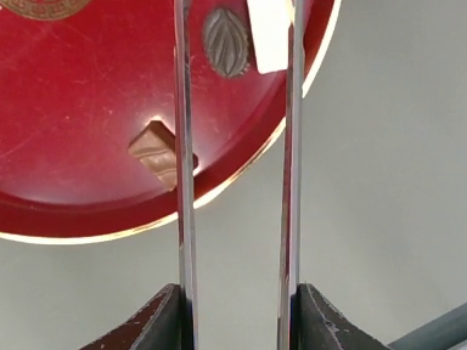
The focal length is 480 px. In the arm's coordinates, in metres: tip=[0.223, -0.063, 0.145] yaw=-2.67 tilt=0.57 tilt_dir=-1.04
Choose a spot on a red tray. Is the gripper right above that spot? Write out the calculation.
Red tray: at (4, 114)
Where the gripper would land: (250, 194)
Offset right in the image ≈ -0.136 m
Offset up in the image ≈ 0.045 m
Image right, in the arm's axes = (cos(yaw), sin(yaw)) = (cos(-2.67), sin(-2.67)) = (-0.891, -0.454)
Image up, in the arm's axes = (-sin(yaw), cos(yaw)) = (0.454, -0.891)
Move = offset right × image right + offset up × image up = -0.136 × (-0.891, -0.454) + 0.045 × (0.454, -0.891) = (0.142, 0.022) m
Goal = tip + move = (0.223, -0.063) + (0.142, 0.022) = (0.365, -0.041) m
Length of the move = √(0.142² + 0.022²) = 0.144 m
Lined up (within 0.02 m)? 0.144 ≥ 0.02, so no
